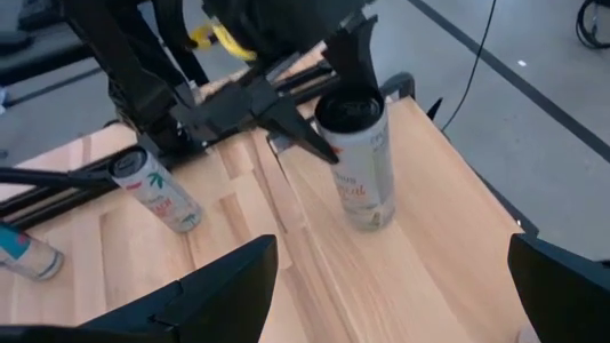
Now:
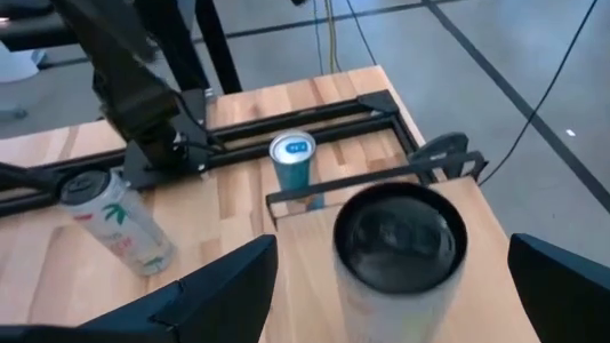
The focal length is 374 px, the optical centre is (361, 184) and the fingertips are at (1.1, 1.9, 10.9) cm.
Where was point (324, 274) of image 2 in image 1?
[320, 182]
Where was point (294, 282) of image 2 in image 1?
[301, 191]
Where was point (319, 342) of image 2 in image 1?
[326, 222]
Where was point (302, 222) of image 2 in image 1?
[296, 153]
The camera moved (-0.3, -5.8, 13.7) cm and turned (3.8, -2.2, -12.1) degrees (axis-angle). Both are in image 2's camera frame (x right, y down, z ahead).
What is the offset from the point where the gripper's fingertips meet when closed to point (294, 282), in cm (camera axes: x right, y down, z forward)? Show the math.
Match in image 1: (301, 191)
Lens distortion: small
Without the rotation = (301, 191) rotated by (-3.8, 2.2, 12.1) degrees = (313, 204)
Shift in y = 204 − 282 = -78 px
Pixels from centre = 204 − 184 = 20 px
Depth = (focal length × move down − pixels from centre × move ahead) / shift = (374 × (-5.8) − 20 × 13.7) / (-78) = (-2169.2 − 274) / (-78) = -2443.2 / (-78) = 31.3 cm
Right of the camera = (x − centre x) × depth / focal length = (294 − 361) × 31.3 / 374 = -5.6 cm
Down from the camera = (y − centre y) × depth / focal length = (282 − 184) × 31.3 / 374 = 8.2 cm
Offset = (right, down, depth) − fingertips = (-5.6, 8.2, 31.3) − (1.1, 1.9, 10.9) = (-6.7, 6.3, 20.4) cm
If I closed now, would that point be between the fingertips? no
